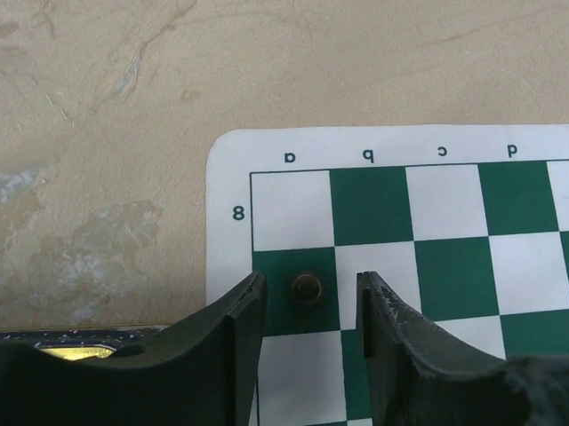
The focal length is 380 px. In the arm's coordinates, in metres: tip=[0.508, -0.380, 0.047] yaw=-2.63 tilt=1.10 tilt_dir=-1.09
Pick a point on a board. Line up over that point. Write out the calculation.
Board: at (528, 226)
Where the gripper would land: (315, 286)
Gap right in the picture ≈ 0.103 m
Gap up in the picture ≈ 0.029 m
Picture right, in the arm's axes = (cos(yaw), sin(yaw)) = (cos(-2.63), sin(-2.63)) = (-0.872, -0.490)
Picture up, in the arm's axes = (-sin(yaw), cos(yaw)) = (0.490, -0.872)
Move = gap right · picture right + gap up · picture up = 0.103 · (-0.872, -0.490) + 0.029 · (0.490, -0.872) = (-0.076, -0.076) m
Target = tip + move = (0.508, -0.380) + (-0.076, -0.076) = (0.432, -0.456) m
Distance to move = √((-0.076)² + (-0.076)²) = 0.107 m
Already lined up (within 0.02 m)? 0.107 ≥ 0.02, so no
